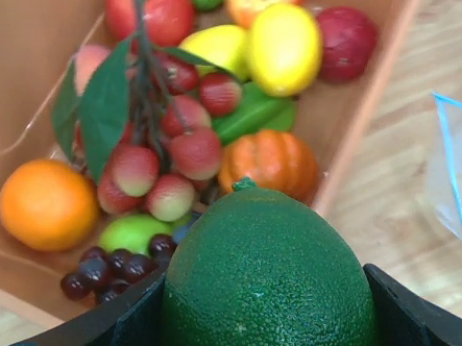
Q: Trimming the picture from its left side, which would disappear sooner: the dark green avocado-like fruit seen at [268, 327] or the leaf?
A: the leaf
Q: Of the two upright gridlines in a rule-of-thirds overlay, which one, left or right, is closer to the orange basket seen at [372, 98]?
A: right
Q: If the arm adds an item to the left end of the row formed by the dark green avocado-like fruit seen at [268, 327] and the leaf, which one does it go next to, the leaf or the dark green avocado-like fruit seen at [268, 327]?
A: the leaf
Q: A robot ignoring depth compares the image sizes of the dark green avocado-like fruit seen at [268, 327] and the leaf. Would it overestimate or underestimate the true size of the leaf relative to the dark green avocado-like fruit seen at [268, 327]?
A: underestimate
